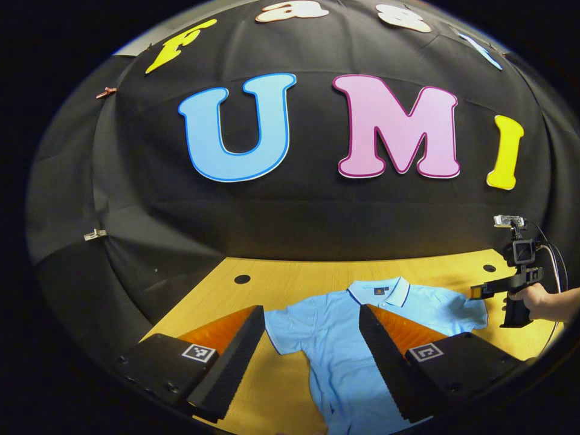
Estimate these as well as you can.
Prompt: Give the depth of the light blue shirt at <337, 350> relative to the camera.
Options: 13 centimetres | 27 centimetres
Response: 27 centimetres

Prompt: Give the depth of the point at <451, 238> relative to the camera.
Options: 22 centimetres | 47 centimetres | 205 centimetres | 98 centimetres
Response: 47 centimetres

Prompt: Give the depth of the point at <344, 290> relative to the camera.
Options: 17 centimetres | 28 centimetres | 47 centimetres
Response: 47 centimetres

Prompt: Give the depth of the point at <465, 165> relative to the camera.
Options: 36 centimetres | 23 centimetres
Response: 36 centimetres

